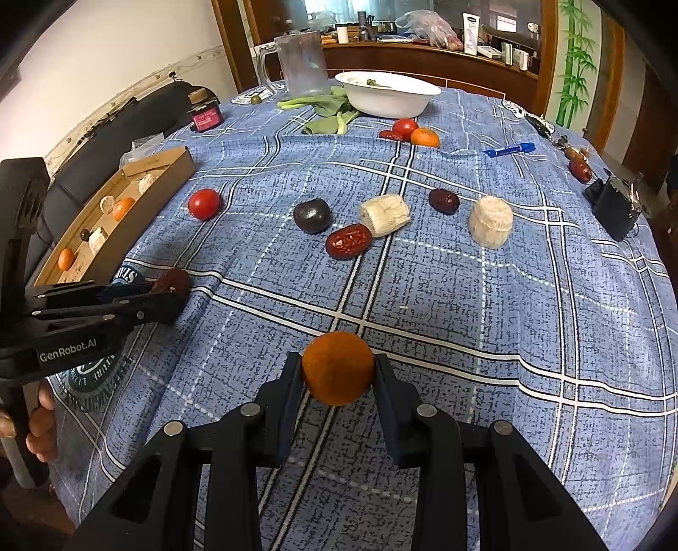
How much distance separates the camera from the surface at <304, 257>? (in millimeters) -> 181 mm
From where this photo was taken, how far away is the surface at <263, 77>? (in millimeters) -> 341 mm
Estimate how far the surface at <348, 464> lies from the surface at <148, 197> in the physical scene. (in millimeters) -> 313 mm
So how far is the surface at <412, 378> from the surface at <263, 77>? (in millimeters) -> 517 mm
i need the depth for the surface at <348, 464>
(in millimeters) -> 108 mm
